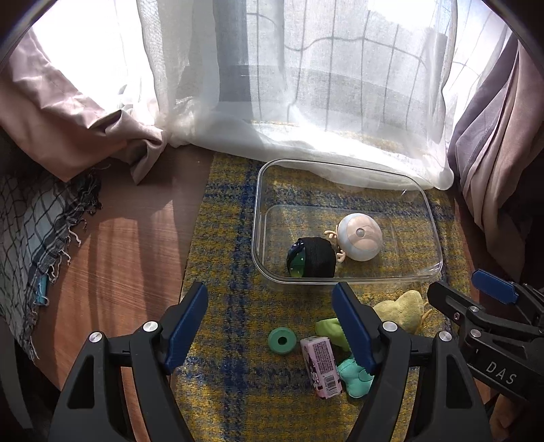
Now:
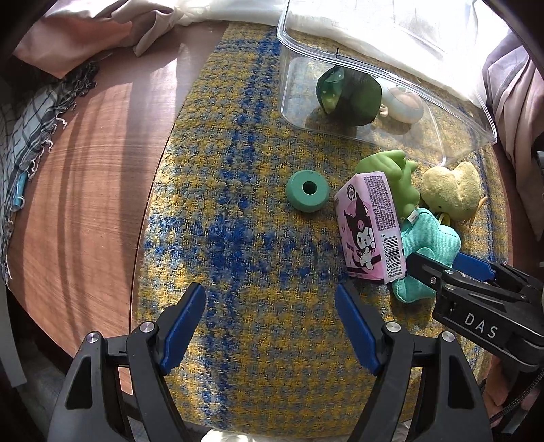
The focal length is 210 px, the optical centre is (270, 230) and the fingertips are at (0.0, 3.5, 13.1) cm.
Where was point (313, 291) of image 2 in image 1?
[289, 396]
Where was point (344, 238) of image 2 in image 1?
[306, 368]
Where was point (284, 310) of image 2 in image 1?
[272, 407]
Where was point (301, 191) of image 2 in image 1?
[277, 344]
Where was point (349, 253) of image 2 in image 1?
[309, 377]
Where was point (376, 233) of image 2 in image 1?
[319, 375]
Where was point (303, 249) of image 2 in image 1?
[281, 374]
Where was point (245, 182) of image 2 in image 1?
[240, 335]
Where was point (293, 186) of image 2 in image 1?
[272, 342]
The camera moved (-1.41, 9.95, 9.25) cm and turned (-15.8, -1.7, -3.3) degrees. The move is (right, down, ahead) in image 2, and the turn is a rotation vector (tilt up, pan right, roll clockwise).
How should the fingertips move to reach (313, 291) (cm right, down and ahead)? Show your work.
Match in image 1: (289, 396)
Lens distortion: significant, but it mostly cancels in the depth
With the camera's turn undone = (289, 396) rotated by (15.8, 1.7, 3.3) degrees = (285, 318)
Shift in x = 285 − 313 = -28 px
Pixels from centre = 285 − 270 = 15 px
Depth = (focal length × move right − pixels from centre × move ahead) ÷ shift = (210 × (-1.41) − 15 × 9.25) ÷ (-28) = (-296.1 − 138.75) ÷ (-28) = -434.85 ÷ (-28) = 15.5 cm
Right of the camera ≈ 3.3 cm
Down from the camera ≈ 4.7 cm
Offset = (right, down, depth) − fingertips = (3.3, 4.7, 15.5) − (0.0, 3.5, 13.1) = (3.3, 1.2, 2.4) cm
Between the fingers? no
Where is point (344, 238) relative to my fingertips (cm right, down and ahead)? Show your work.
Match in image 1: (306, 368)
Lens distortion: too large to triangulate
Depth ≈ 16.0 cm
Right of the camera ≈ 5.9 cm
Down from the camera ≈ 0.6 cm
Offset = (right, down, depth) − fingertips = (5.9, 0.6, 16.0) − (0.0, 3.5, 13.1) = (5.9, -2.9, 2.9) cm
Between the fingers? no
